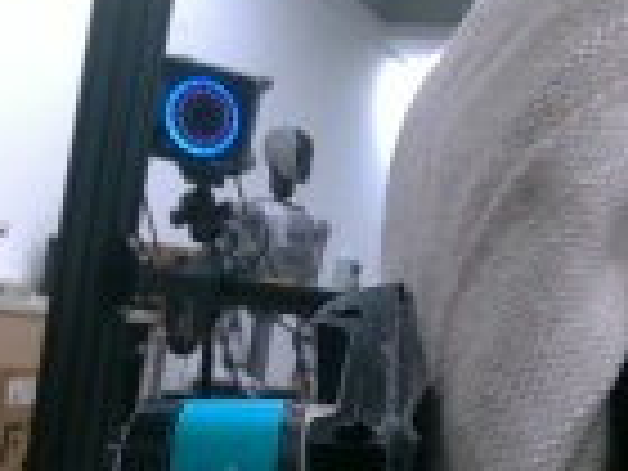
Question: please estimate depth for the spot at (334,91)
Report lengths in metres. Roughly is fine.
Answer: Approx. 5.9 meters

Question: Compare the spot at (423,20) with the spot at (217,127): which one is closer to the camera?
Answer: The spot at (217,127)

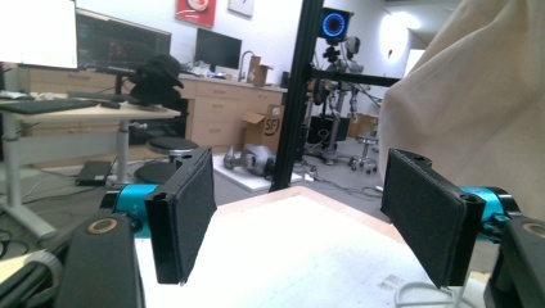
Question: please estimate depth for the spot at (273,196)
Report lengths in metres. Roughly is fine.
Answer: Approx. 0.7 meters

Question: Compare the spot at (472,80) with the spot at (492,204): which one is closer to the camera?
Answer: The spot at (492,204)

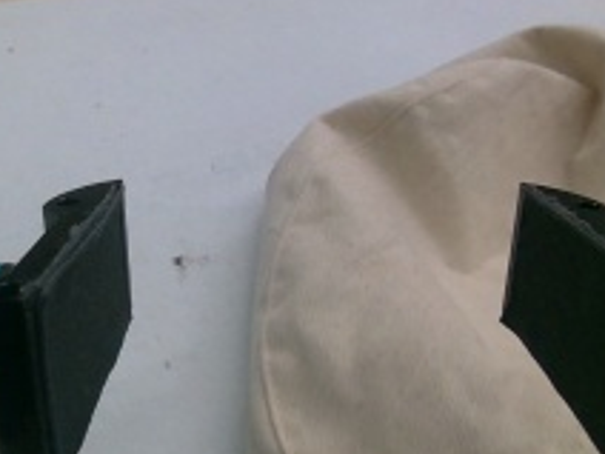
Question: please estimate depth for the spot at (529,249)
Report lengths in metres. Roughly is fine.
Answer: Approx. 0.1 meters

Question: Compare the spot at (455,75) with the spot at (335,444): which one is closer to the camera?
Answer: The spot at (335,444)

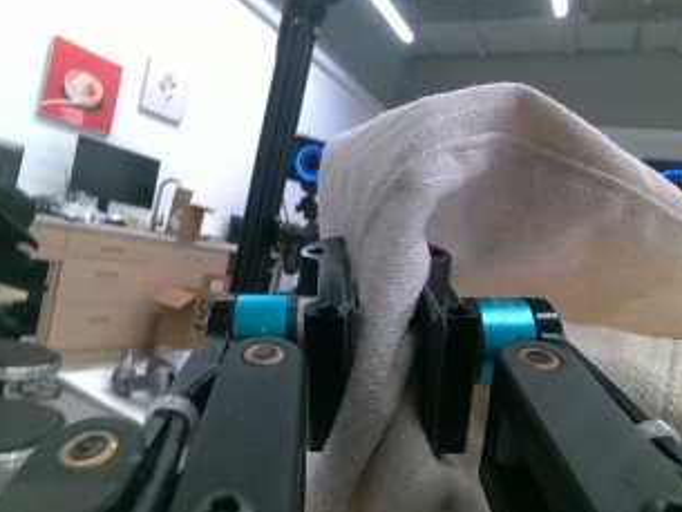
Question: Compare the spot at (323,396) with the spot at (490,16): which one is closer to the camera?
Answer: The spot at (323,396)

